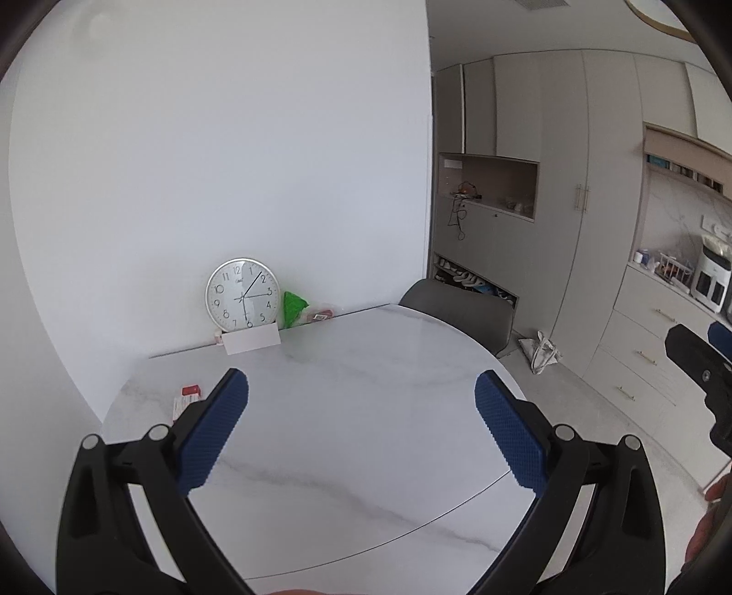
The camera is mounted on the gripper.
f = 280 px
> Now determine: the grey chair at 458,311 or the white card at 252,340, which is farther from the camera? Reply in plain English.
Checking the grey chair at 458,311 against the white card at 252,340, the farther from the camera turns out to be the grey chair.
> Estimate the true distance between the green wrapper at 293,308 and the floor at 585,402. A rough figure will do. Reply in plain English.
The distance from the green wrapper at 293,308 to the floor at 585,402 is 195cm.
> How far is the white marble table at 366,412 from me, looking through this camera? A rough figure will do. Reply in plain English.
Seen from the camera, the white marble table at 366,412 lies at a depth of 67cm.
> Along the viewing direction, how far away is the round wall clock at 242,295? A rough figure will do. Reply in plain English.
The camera is separated from the round wall clock at 242,295 by 86cm.
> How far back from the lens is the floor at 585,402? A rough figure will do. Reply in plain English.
From the viewpoint of this photo, the floor at 585,402 is 138cm away.
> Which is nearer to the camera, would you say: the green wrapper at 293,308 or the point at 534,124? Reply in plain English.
From the camera's viewpoint, the closer of the green wrapper at 293,308 and the point at 534,124 is the green wrapper at 293,308.
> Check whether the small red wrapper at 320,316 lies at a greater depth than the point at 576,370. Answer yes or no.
No
